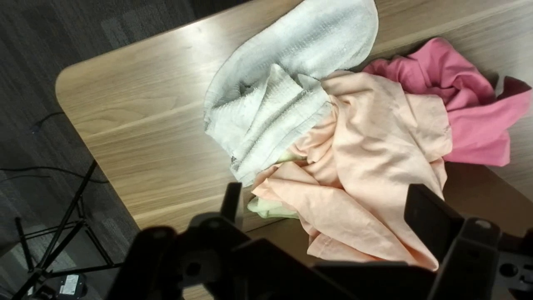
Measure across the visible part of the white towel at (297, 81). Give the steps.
True size ≈ 15.1 cm
Opposite edges: (255, 35), (327, 114)
Size in the image = √((327 − 255)² + (114 − 35)²) = 107 px
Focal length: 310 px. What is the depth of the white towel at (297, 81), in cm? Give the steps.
Distance = focal length × true size / size in the image = 310 × 15.1 / 107 = 43.7 cm
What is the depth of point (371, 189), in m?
0.39
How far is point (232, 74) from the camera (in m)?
0.45
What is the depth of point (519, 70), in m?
0.45
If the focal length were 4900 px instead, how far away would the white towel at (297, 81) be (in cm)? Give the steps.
Distance = focal length × true size / size in the image = 4900 × 15.1 / 107 = 691.5 cm
